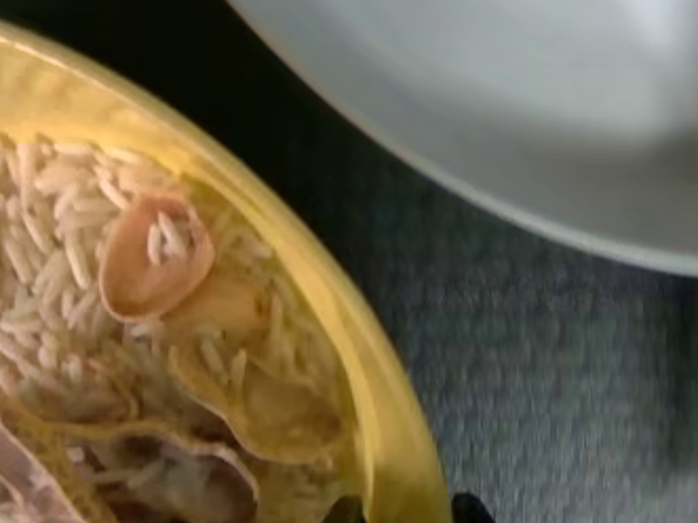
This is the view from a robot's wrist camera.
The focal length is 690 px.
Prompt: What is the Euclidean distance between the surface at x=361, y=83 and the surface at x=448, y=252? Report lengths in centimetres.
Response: They're about 3.3 centimeters apart.

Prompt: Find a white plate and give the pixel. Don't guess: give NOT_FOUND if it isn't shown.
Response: x=585, y=79

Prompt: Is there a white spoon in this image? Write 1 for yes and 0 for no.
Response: 0

